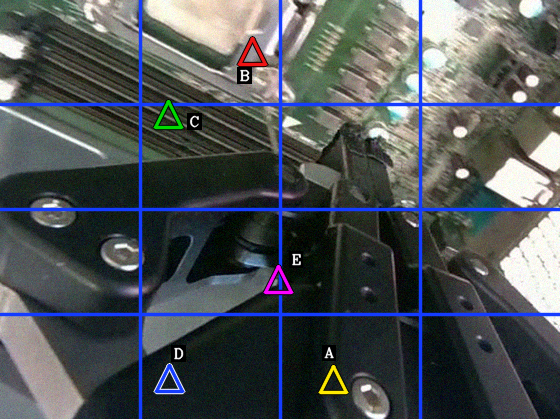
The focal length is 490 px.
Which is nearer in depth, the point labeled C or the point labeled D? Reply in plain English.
Of the point labeled C and the point labeled D, nearest the camera position is the point labeled D.
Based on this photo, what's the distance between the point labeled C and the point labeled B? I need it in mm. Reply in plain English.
The distance of the point labeled C from the point labeled B is about 51 millimetres.
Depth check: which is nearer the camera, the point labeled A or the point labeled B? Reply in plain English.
When the point labeled A and the point labeled B are compared by distance to the camera, the closer is the point labeled A.
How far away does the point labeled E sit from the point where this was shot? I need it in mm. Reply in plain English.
The point labeled E lies at roughly 113 millimetres from the camera.
